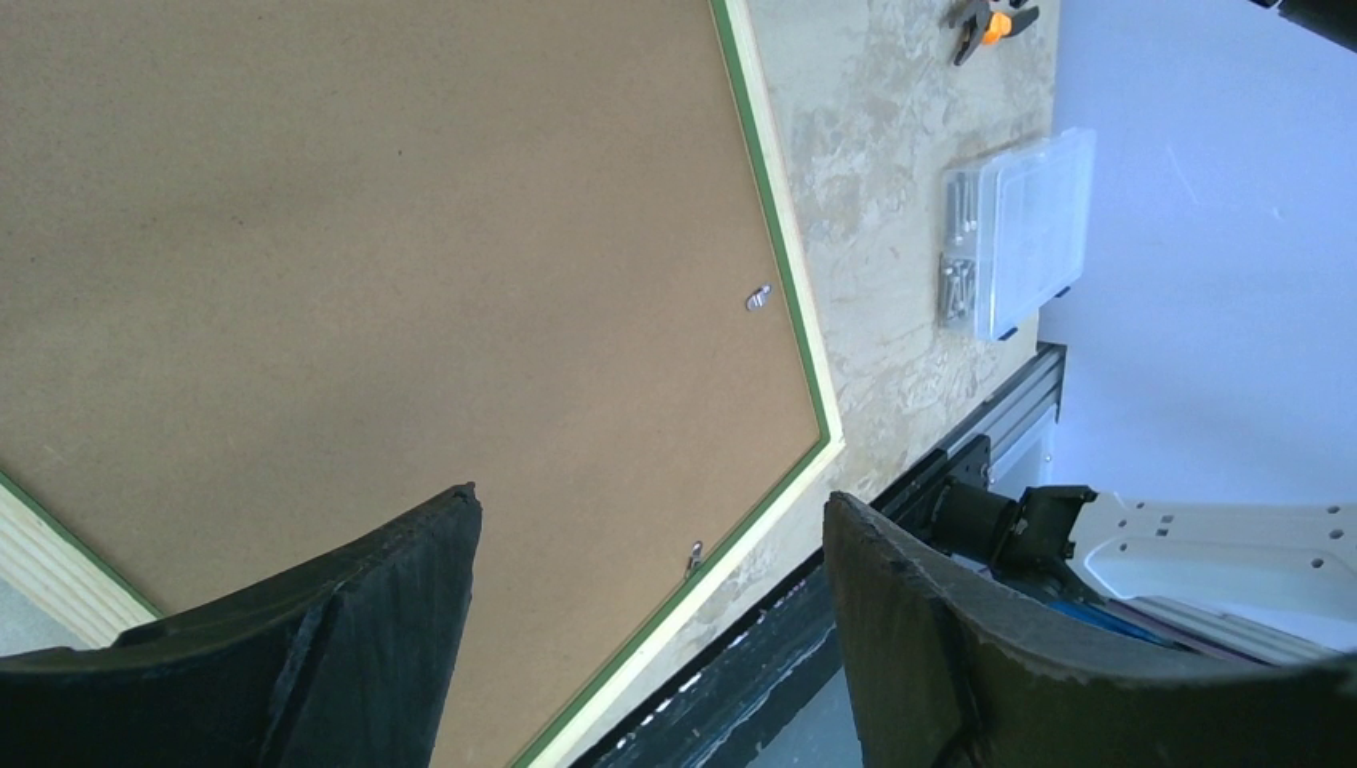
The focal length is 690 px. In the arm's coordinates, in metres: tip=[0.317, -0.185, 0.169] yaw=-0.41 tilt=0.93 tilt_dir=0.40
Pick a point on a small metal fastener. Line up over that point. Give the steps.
Small metal fastener: pixel (756, 303)
Going straight down, the gripper lands at: (396, 391)
Gap right in the picture ≈ 0.197 m
Gap up in the picture ≈ 0.020 m
Picture right, in the arm's axes = (cos(yaw), sin(yaw)) = (cos(-0.41), sin(-0.41)) = (0.917, -0.399)
Picture up, in the arm's axes = (-sin(yaw), cos(yaw)) = (0.399, 0.917)
Move = gap right · picture right + gap up · picture up = 0.197 · (0.917, -0.399) + 0.020 · (0.399, 0.917) = (0.189, -0.060) m
Target = tip + move = (0.317, -0.185) + (0.189, -0.060) = (0.506, -0.245) m
Distance to move = √(0.189² + (-0.060)²) = 0.198 m
Already lined up (within 0.02 m)? 0.198 ≥ 0.02, so no
